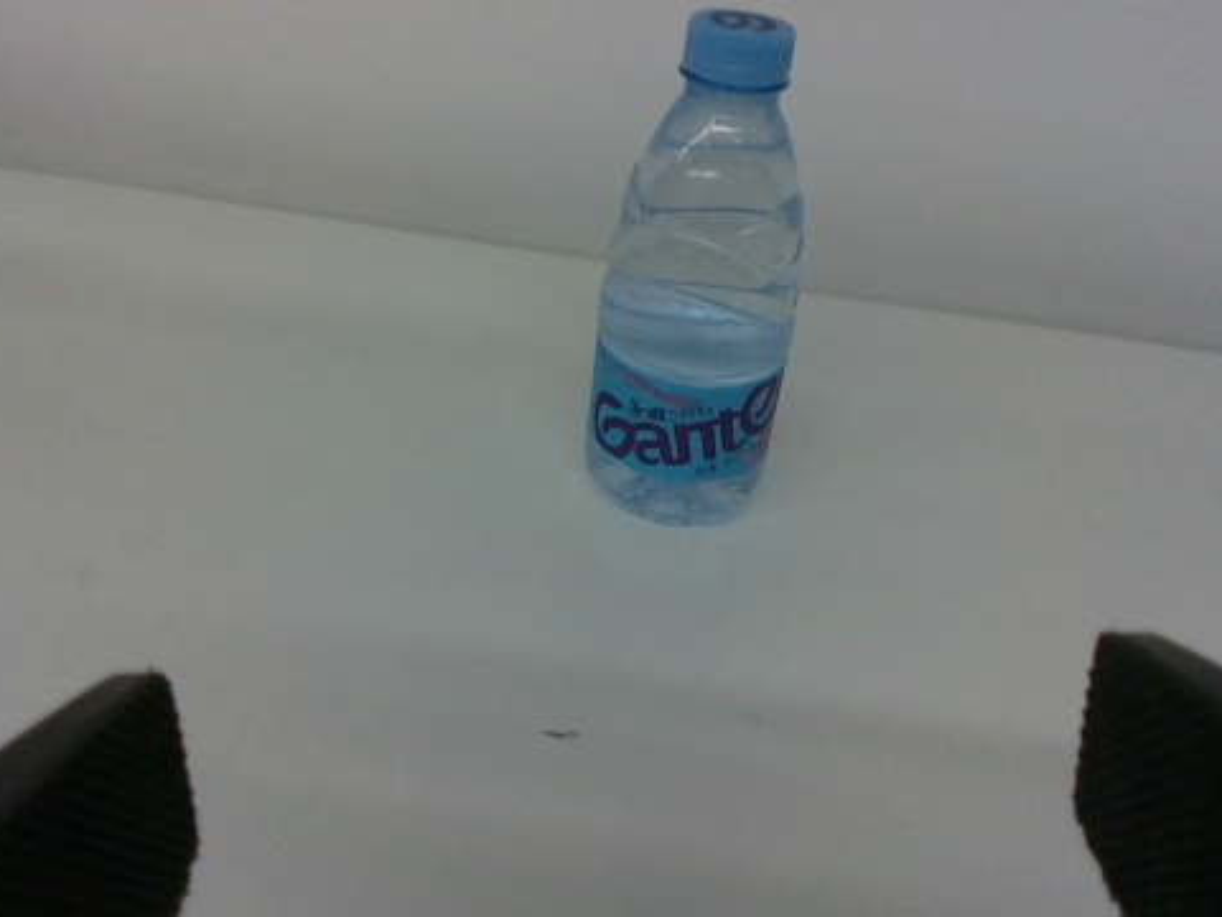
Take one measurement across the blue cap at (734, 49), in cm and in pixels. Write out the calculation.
Physical size ≈ 2.9 cm
Endpoints: (685, 42), (791, 57)
Size in the image = √((791 − 685)² + (57 − 42)²) = 107 px
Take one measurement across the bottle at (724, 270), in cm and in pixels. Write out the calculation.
Physical size ≈ 5.7 cm
Endpoints: (610, 257), (795, 278)
Size in the image = √((795 − 610)² + (278 − 257)²) = 186 px
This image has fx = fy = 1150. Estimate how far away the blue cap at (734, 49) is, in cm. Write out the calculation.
Distance from the camera = focal length × physical size ÷ size in the image = 1150 × 2.9 ÷ 107 = 31.2 cm
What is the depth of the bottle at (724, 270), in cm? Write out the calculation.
Distance from the camera = focal length × physical size ÷ size in the image = 1150 × 5.7 ÷ 186 = 35.2 cm
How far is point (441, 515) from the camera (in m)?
0.390
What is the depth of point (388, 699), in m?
0.318
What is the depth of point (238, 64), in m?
0.595
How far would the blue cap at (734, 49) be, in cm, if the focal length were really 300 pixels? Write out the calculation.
Distance from the camera = focal length × physical size ÷ size in the image = 300 × 2.9 ÷ 107 = 8.1 cm
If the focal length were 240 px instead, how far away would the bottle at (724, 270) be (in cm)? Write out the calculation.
Distance from the camera = focal length × physical size ÷ size in the image = 240 × 5.7 ÷ 186 = 7.4 cm
